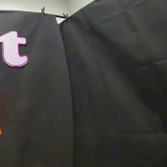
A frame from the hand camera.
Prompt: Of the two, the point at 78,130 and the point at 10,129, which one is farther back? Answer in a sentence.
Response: It's the point at 78,130.

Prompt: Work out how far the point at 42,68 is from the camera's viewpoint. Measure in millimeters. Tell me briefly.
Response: Roughly 921 mm from the viewpoint.

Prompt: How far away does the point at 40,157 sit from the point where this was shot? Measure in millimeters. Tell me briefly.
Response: Maybe 802 mm.

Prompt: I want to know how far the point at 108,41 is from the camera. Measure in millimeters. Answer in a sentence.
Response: I'd estimate 888 mm.

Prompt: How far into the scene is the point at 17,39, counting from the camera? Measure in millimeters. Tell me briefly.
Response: 872 mm, roughly.

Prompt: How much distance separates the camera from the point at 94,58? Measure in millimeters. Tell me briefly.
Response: 951 mm or so.

